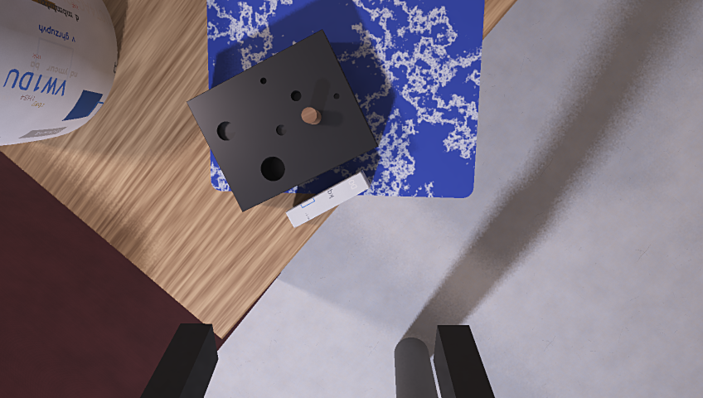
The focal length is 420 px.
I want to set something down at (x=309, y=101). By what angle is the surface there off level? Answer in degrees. 0
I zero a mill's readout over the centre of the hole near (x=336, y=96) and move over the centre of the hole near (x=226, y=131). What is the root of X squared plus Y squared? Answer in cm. 9.5
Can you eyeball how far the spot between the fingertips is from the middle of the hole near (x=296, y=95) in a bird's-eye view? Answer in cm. 12.0
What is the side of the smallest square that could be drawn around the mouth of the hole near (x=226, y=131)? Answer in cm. 1.6
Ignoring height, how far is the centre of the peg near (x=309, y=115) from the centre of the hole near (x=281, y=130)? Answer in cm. 2.9
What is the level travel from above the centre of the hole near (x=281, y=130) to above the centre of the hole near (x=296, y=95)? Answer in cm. 3.0
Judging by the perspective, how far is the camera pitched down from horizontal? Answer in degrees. 81
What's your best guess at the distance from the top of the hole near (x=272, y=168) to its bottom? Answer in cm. 3.1
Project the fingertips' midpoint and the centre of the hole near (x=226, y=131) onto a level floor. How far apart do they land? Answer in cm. 13.6
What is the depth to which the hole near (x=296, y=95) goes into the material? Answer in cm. 1.2
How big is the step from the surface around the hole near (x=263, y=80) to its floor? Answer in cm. 0.7
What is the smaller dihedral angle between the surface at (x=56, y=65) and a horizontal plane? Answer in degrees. 87
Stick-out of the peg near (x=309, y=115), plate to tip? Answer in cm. 2.2
